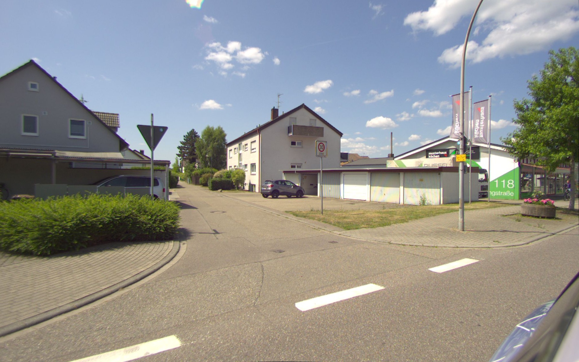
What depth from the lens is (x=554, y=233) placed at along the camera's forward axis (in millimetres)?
9147

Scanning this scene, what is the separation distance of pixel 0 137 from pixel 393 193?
27.2 metres

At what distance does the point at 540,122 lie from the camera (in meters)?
17.1

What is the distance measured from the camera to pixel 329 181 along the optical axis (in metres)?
26.3

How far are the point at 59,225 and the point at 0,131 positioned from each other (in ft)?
68.6

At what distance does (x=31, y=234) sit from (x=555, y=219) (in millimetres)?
17159

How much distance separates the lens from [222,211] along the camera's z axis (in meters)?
14.5

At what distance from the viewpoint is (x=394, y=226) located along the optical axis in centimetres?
992

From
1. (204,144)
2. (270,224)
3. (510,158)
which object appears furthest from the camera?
(204,144)

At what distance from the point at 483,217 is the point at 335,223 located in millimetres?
6166

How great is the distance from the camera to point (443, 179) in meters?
18.4

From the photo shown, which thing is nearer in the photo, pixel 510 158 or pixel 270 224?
pixel 270 224

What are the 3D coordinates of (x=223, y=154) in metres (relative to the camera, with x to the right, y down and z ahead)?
(-13.33, -4.83, 63.99)

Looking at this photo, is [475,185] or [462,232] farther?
[475,185]

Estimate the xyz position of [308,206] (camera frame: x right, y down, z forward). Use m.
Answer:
(1.35, 1.61, 17.48)

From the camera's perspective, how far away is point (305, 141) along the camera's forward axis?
1474 inches

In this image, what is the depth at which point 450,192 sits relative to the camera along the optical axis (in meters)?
18.8

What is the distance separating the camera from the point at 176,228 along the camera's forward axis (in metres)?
9.27

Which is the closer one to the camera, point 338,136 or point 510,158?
point 510,158

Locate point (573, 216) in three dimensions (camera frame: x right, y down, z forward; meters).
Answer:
(12.80, 1.67, 13.33)

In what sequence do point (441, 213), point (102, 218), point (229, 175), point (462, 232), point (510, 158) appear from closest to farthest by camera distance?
point (102, 218) < point (462, 232) < point (441, 213) < point (510, 158) < point (229, 175)

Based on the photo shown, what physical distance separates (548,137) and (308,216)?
43.8ft

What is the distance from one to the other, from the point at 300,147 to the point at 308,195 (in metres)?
10.1
